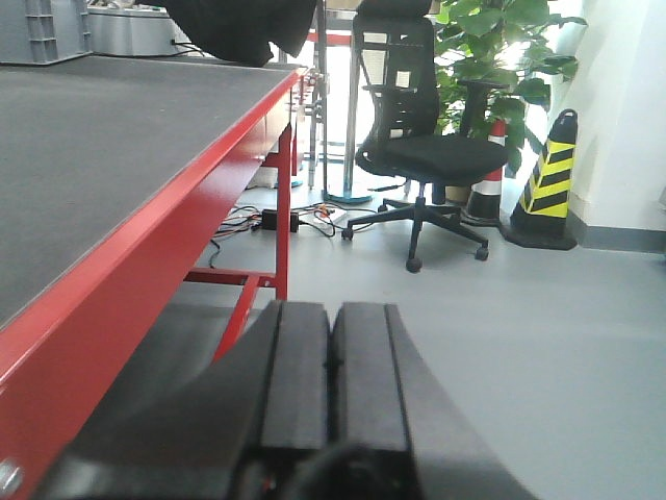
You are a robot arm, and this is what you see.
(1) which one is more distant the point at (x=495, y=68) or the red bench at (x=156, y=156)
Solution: The farther one is the point at (x=495, y=68).
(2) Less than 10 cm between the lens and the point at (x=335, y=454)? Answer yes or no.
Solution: yes
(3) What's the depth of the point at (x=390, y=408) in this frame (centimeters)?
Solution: Close to 8.0 cm.
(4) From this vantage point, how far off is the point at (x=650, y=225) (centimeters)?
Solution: 230.8 cm from the camera.
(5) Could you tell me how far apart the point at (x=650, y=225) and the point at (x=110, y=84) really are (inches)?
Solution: Best guess: 89.4 in.
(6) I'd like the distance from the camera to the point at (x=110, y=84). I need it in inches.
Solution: Somewhere near 46.6 in.
